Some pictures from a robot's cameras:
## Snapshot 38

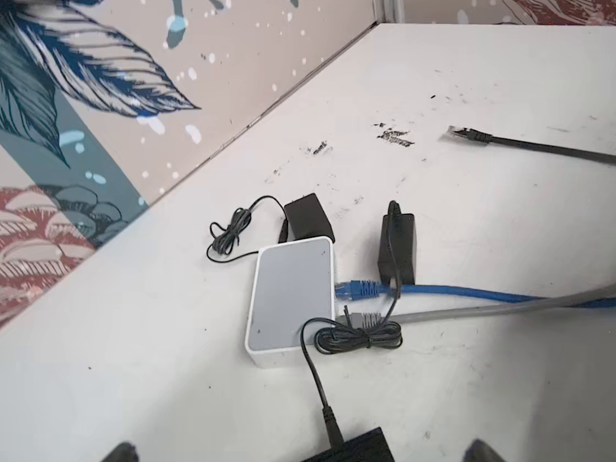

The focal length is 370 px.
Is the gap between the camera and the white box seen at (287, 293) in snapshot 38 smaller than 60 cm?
Yes.
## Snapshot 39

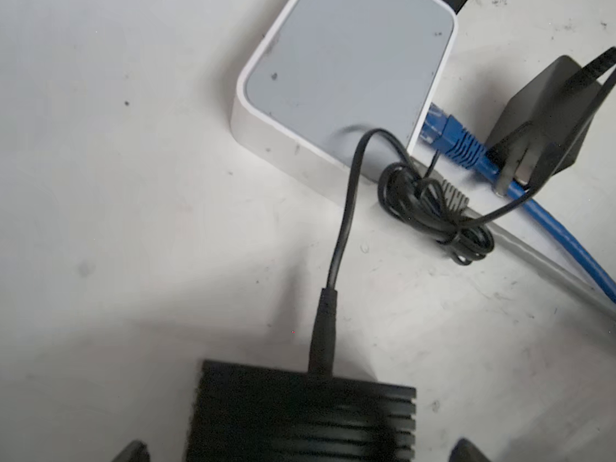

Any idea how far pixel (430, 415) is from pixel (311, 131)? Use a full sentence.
Taking depth into account, pixel (430, 415) and pixel (311, 131) are 10.9 cm apart.
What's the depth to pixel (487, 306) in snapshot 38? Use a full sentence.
The range from the camera to pixel (487, 306) in snapshot 38 is 27.3 cm.
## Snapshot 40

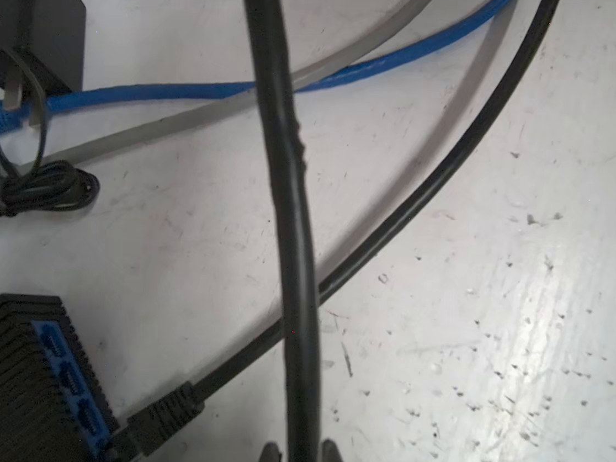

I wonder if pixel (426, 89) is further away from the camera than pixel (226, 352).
Yes.
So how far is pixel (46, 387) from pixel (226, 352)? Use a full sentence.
The 3D distance between pixel (46, 387) and pixel (226, 352) comes to 5.9 cm.
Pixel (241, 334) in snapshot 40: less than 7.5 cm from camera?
No.
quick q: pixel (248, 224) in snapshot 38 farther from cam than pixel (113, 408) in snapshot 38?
Yes.
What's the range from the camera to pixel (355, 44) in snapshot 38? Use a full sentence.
The depth of pixel (355, 44) in snapshot 38 is 66.6 cm.
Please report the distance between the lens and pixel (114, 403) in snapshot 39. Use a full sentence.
Pixel (114, 403) in snapshot 39 has a depth from the camera of 11.2 cm.
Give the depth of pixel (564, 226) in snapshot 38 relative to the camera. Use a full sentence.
The z-distance from the camera to pixel (564, 226) in snapshot 38 is 30.4 cm.
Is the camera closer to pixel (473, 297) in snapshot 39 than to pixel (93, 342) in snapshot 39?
No.
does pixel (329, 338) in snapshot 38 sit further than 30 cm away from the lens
No.
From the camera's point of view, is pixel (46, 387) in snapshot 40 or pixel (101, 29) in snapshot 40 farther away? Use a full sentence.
Comparing how far pixel (101, 29) in snapshot 40 and pixel (46, 387) in snapshot 40 are from the camera, the farther is pixel (101, 29) in snapshot 40.
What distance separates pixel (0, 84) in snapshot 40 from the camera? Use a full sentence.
The range from the camera to pixel (0, 84) in snapshot 40 is 15.1 cm.
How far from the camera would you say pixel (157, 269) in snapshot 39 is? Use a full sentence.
The z-distance from the camera to pixel (157, 269) in snapshot 39 is 12.7 cm.
